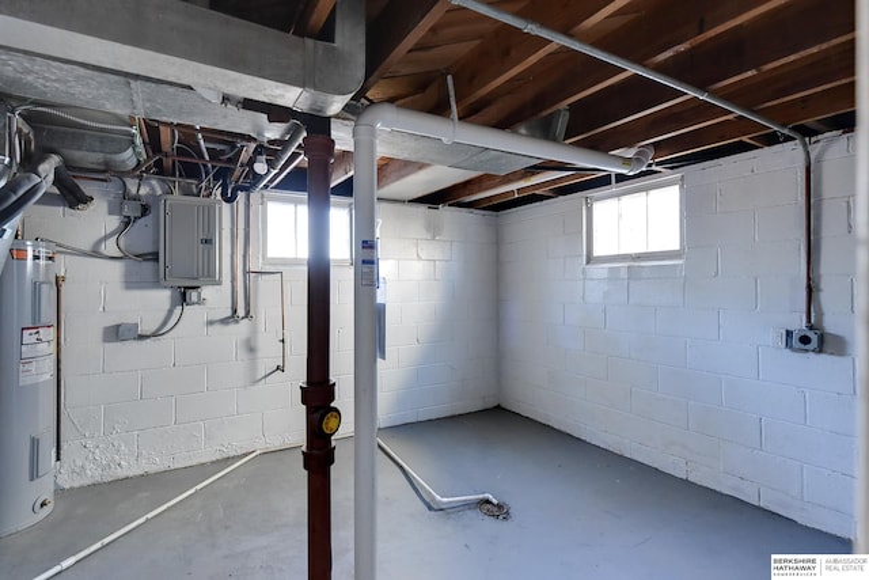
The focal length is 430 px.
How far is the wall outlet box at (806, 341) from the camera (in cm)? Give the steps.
Edge pixels: (786, 340), (822, 340)
Physical size ≈ 19.4 cm
Size in pixels = 822 - 786 = 36 px
Distance = focal length * physical size / size in pixels = 430 * 19.4 / 36 = 231.7 cm
